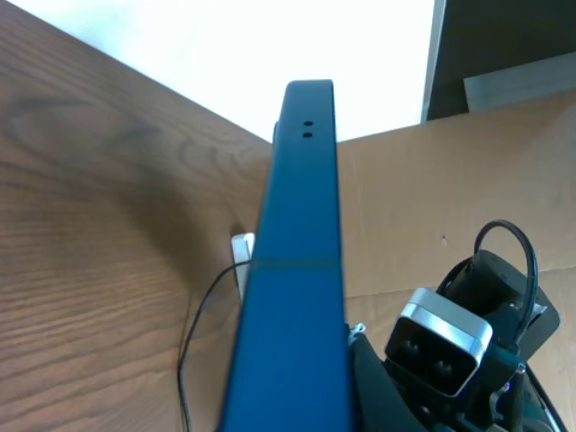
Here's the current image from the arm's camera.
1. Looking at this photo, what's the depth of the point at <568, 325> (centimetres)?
roughly 80.8 centimetres
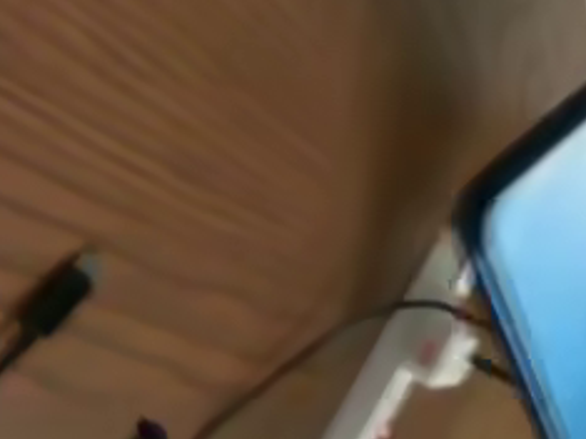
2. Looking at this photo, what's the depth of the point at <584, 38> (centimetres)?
roughly 64.8 centimetres
